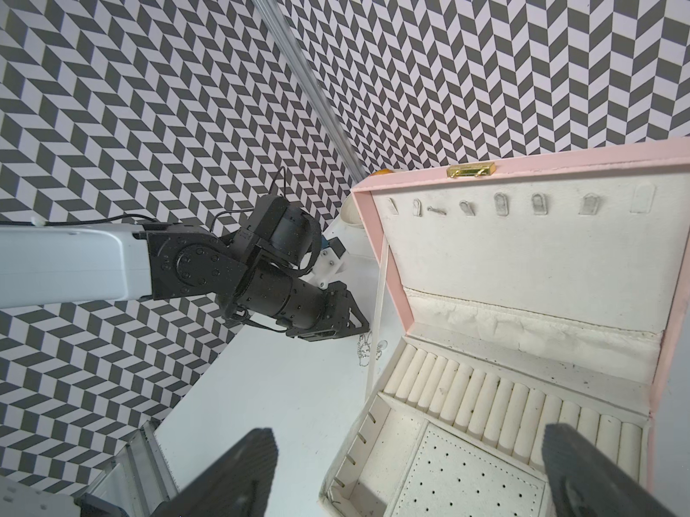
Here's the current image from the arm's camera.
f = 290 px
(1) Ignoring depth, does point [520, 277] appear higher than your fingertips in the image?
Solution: yes
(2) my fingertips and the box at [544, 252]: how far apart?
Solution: ~17 centimetres
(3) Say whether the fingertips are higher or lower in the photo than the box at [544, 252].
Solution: lower
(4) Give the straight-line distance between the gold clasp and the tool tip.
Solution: ~16 centimetres
